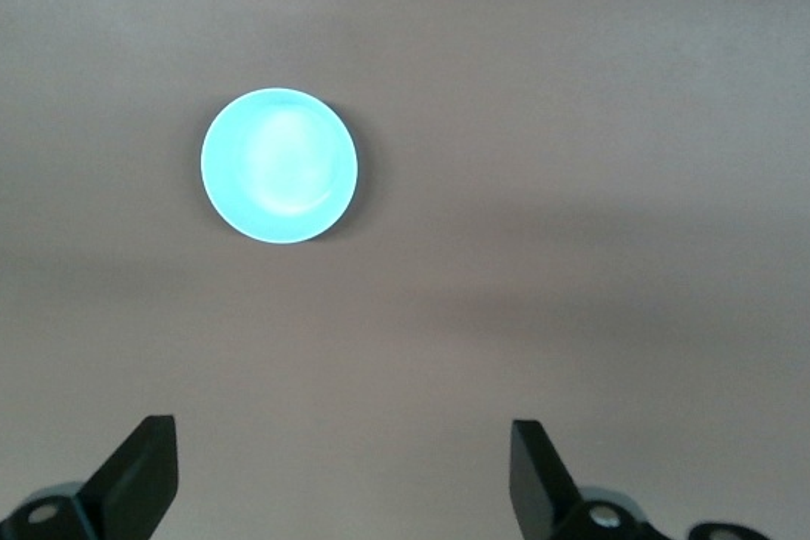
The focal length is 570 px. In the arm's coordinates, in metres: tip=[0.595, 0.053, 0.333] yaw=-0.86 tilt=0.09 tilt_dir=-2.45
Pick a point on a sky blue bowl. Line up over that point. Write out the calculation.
Sky blue bowl: at (280, 154)
Going straight down, the gripper lands at: (370, 214)
Gap right in the image ≈ -0.075 m
Gap up in the image ≈ 0.052 m
Image right, in the arm's axes = (cos(yaw), sin(yaw)) = (cos(-0.86), sin(-0.86)) = (0.652, -0.758)
Image up, in the arm's axes = (-sin(yaw), cos(yaw)) = (0.758, 0.652)
Move = gap right × image right + gap up × image up = -0.075 × (0.652, -0.758) + 0.052 × (0.758, 0.652) = (-0.009, 0.091) m
Goal = tip + move = (0.595, 0.053) + (-0.009, 0.091) = (0.586, 0.144) m
Length of the move = √((-0.009)² + 0.091²) = 0.091 m
Lined up to begin with (within 0.02 m)? 0.091 ≥ 0.02, so no
